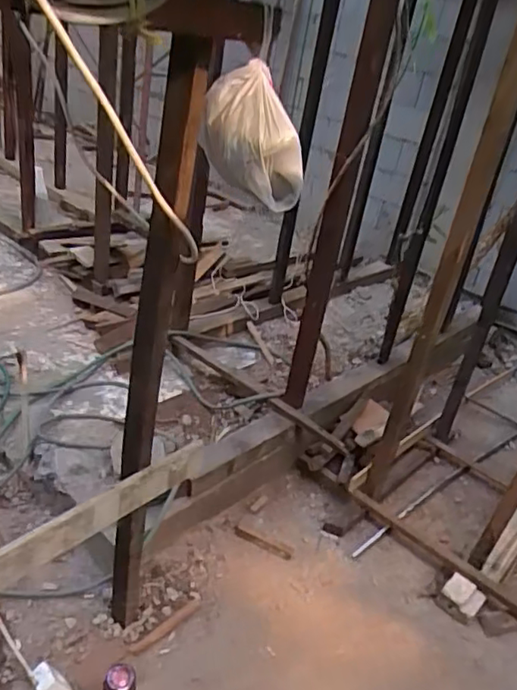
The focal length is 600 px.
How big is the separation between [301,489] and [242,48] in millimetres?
1669

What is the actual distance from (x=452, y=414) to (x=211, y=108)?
199.0 cm

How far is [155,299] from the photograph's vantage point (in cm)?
118.6

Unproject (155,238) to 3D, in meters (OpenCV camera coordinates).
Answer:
(-0.183, -0.188, 1.069)

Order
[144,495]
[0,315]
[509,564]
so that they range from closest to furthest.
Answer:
[144,495] → [509,564] → [0,315]

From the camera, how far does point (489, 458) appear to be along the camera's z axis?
265.2cm

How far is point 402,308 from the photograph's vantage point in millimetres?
2827

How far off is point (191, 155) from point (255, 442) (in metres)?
1.128

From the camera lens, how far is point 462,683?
67.63 inches

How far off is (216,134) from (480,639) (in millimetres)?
1666

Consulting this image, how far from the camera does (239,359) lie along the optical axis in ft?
8.719

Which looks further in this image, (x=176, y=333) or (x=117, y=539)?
(x=176, y=333)

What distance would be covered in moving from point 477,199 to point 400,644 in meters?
1.300

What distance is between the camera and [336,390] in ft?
8.534

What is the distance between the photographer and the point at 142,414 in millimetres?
1424

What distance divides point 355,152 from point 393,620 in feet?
4.791

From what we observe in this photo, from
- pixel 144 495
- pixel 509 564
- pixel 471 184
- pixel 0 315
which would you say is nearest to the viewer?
pixel 144 495

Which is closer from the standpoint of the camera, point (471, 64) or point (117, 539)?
point (117, 539)

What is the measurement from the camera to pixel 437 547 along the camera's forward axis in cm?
212.4

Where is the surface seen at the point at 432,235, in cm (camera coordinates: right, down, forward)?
(73.1, -46.0, 255.1)

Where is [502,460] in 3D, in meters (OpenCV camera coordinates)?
(1.065, 0.504, 2.638)

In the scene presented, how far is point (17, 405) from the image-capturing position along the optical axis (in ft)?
6.947
